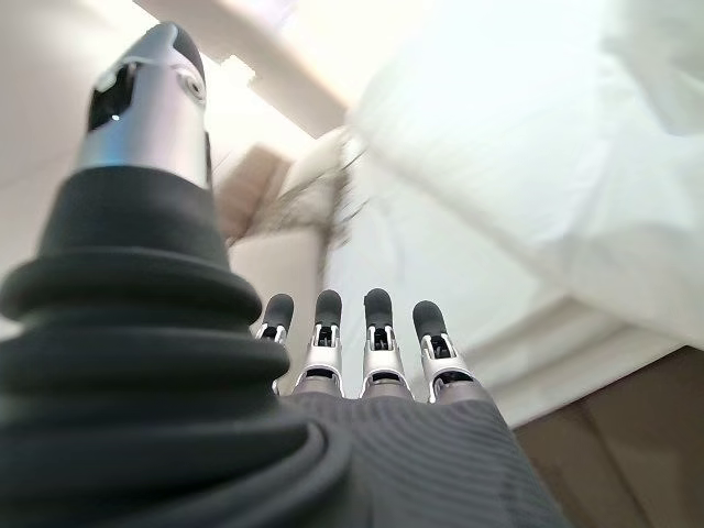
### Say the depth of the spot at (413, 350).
0.507 m.

